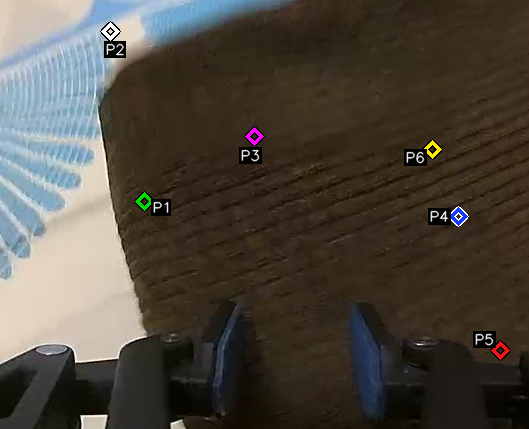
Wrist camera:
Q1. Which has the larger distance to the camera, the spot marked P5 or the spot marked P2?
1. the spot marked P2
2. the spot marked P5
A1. 1

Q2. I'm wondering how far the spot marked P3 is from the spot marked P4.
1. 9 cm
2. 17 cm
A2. 1

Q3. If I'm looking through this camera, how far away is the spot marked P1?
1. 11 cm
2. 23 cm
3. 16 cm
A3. 2

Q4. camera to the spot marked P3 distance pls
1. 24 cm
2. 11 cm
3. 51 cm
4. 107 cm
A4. 1

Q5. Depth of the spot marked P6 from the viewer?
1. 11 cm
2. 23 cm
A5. 2

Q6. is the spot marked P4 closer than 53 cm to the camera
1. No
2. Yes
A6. 2

